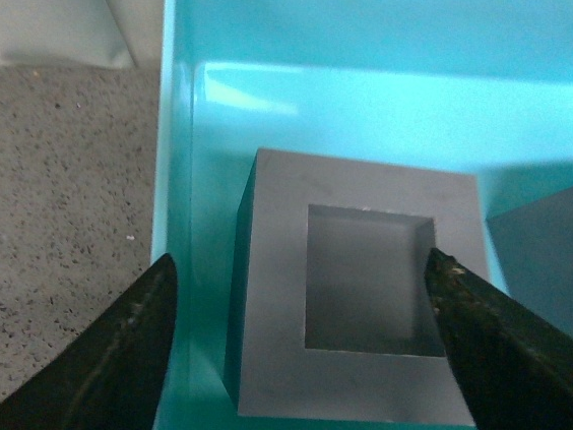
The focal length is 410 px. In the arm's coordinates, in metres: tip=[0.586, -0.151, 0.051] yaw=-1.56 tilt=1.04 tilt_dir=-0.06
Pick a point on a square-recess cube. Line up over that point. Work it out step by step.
Square-recess cube: at (333, 339)
Going straight down, the gripper lands at: (274, 299)
Gap right in the picture ≈ 0.022 m
Gap up in the picture ≈ -0.010 m
Picture right, in the arm's axes = (cos(yaw), sin(yaw)) = (cos(-1.56), sin(-1.56)) = (0.011, -1.000)
Picture up, in the arm's axes = (-sin(yaw), cos(yaw)) = (1.000, 0.011)
Move = gap right × picture right + gap up × picture up = 0.022 × (0.011, -1.000) + (-0.010) × (1.000, 0.011) = (-0.010, -0.022) m
Target = tip + move = (0.586, -0.151) + (-0.010, -0.022) = (0.576, -0.173) m
Length of the move = √((-0.010)² + (-0.022)²) = 0.024 m
Lined up before moving (within 0.02 m)? 0.024 ≥ 0.02, so no
